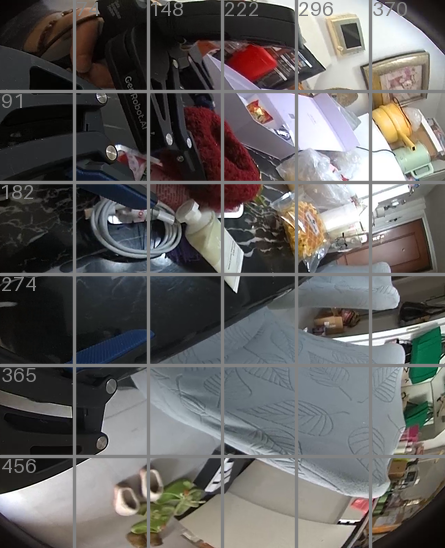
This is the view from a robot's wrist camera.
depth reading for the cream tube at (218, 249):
0.191 metres.
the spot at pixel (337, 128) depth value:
0.457 metres.
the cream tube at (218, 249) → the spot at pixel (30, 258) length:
0.154 metres.
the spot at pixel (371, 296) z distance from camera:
0.500 metres.
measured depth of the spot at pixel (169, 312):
0.165 metres.
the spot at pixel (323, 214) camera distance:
0.395 metres.
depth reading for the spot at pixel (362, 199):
0.881 metres.
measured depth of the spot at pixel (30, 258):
0.099 metres.
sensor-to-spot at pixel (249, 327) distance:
0.565 metres.
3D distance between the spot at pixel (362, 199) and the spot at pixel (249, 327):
0.952 metres.
